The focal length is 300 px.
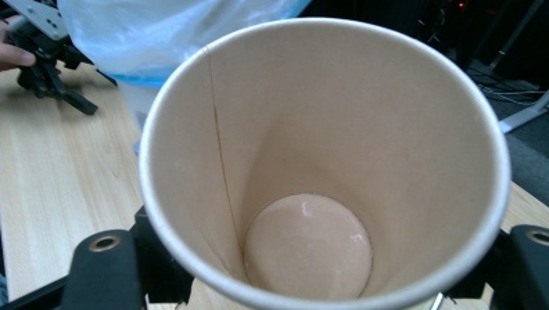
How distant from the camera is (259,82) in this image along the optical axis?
0.106 m

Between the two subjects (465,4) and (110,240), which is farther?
(465,4)

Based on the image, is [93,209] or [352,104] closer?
[352,104]

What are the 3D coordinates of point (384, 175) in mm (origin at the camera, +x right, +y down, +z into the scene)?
(45, 8, 123)

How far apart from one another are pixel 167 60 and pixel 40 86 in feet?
0.886

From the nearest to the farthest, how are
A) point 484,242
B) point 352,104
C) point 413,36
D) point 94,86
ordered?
point 484,242, point 352,104, point 94,86, point 413,36

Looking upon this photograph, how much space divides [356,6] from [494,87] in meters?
0.978

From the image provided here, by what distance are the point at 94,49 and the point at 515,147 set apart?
1.812m

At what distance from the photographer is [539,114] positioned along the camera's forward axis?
162.4 cm

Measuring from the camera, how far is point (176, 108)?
8.1 centimetres

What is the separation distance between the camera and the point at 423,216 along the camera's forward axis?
0.300ft

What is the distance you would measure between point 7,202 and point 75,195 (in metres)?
0.073

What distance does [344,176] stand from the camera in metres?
0.156

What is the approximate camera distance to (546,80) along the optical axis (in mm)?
1759

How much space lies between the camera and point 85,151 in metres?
0.414

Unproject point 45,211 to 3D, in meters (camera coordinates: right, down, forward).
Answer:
(-0.267, 0.065, 0.351)

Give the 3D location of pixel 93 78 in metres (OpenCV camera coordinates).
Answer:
(-0.313, -0.134, 0.523)

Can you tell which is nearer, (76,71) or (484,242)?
(484,242)

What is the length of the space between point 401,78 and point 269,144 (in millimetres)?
67

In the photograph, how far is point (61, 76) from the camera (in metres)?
0.519

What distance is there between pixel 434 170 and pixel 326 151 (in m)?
0.064

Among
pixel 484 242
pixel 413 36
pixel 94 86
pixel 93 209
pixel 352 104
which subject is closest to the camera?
pixel 484 242

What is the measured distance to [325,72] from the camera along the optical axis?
10.7 centimetres
